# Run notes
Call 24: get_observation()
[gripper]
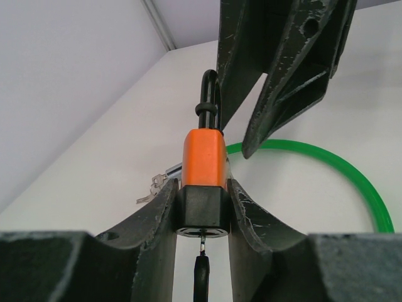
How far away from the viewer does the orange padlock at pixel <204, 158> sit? 11.1cm or so.
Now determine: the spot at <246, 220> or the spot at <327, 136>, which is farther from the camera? The spot at <327, 136>.
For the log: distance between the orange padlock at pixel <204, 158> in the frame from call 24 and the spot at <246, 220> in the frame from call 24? approx 3.3cm
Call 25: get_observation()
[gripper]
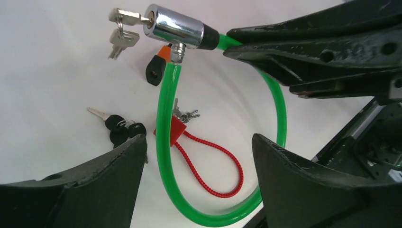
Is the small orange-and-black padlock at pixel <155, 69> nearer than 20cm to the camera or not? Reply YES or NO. NO
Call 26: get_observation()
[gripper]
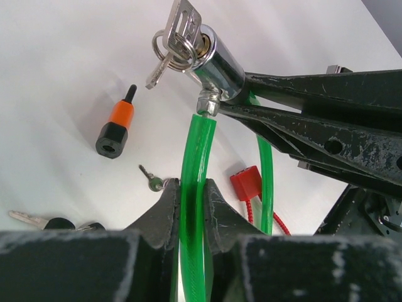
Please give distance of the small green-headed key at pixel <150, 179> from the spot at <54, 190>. My estimate is 8.8cm.
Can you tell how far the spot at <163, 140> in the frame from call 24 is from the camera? Its depth is about 50.3cm.
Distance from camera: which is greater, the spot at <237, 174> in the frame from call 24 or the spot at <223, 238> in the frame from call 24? My answer is the spot at <237, 174> in the frame from call 24.
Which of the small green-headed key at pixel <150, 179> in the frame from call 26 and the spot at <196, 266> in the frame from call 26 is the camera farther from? It's the small green-headed key at pixel <150, 179> in the frame from call 26.
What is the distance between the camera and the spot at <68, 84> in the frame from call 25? Roughly 26.9cm from the viewpoint.
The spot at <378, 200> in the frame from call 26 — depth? I'd estimate 39.5cm.
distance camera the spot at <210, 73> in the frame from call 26 12.0cm or so.
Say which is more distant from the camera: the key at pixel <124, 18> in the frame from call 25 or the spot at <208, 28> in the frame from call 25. The spot at <208, 28> in the frame from call 25 is farther.
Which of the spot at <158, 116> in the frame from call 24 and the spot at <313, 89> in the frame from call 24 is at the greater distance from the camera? The spot at <158, 116> in the frame from call 24, by depth.
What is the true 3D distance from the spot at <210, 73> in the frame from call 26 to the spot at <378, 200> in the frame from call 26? Straight line: 39.1cm.
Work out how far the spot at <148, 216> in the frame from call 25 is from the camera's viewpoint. Roughly 23.7cm from the viewpoint.
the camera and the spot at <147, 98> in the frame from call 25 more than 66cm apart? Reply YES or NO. NO
